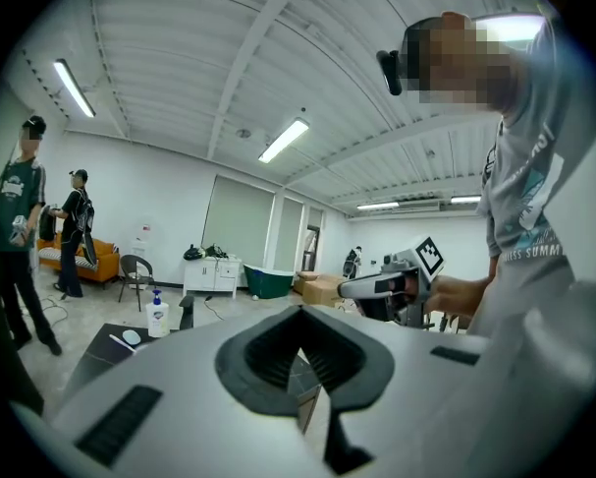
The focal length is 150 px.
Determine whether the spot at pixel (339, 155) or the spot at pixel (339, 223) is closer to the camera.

the spot at pixel (339, 155)

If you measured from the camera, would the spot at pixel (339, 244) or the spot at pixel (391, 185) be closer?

the spot at pixel (391, 185)

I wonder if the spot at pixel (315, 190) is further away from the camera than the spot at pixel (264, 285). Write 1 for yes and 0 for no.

1

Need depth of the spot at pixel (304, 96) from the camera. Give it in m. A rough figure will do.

1.2m

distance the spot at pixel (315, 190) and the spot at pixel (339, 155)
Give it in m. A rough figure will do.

1.8m

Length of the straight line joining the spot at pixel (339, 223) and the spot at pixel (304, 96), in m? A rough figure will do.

4.1m

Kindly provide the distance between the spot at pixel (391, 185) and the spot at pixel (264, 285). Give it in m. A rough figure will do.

3.5m

